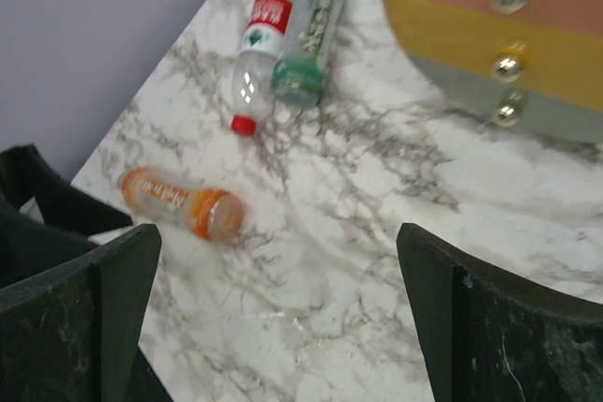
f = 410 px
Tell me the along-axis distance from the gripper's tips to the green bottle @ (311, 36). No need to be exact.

15 in in the pointing direction.

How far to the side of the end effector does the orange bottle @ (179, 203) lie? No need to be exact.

About 5 in to the left, I think.

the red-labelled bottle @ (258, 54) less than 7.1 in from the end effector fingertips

No

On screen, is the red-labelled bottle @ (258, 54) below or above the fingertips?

In the photo, the red-labelled bottle @ (258, 54) is above the fingertips.

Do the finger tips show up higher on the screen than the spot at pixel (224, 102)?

No.

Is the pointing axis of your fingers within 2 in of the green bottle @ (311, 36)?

No

